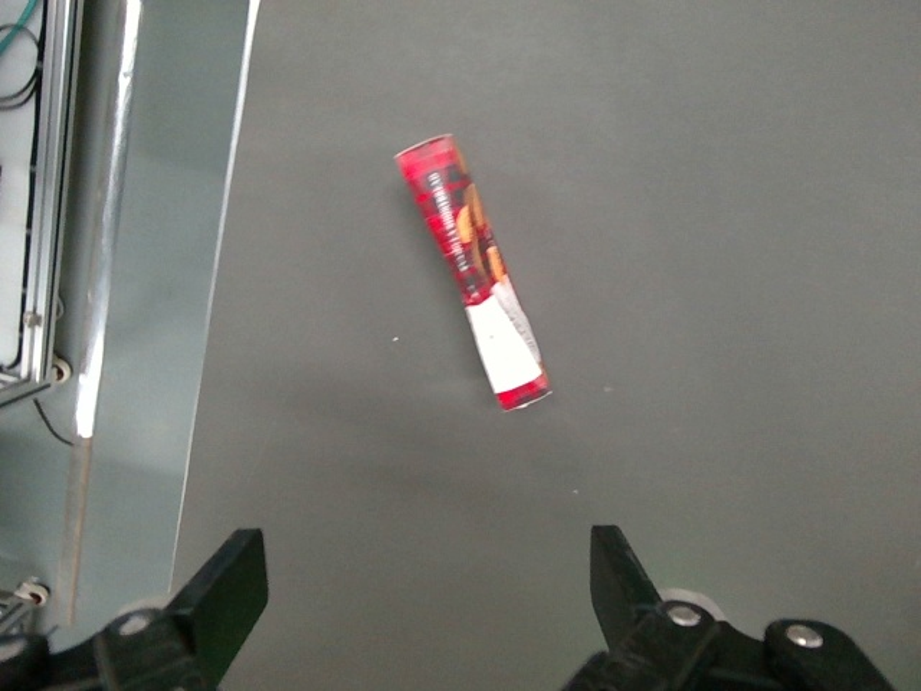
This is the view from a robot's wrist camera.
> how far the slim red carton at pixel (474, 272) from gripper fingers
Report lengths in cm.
Approximately 27.6 centimeters.
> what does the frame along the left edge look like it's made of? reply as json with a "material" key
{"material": "metal"}
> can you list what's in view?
printed package, gripper fingers, grey surface, metal frame, cables
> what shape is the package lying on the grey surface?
it's long and narrow, like a slim box or tube.
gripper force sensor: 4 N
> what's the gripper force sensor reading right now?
4 N
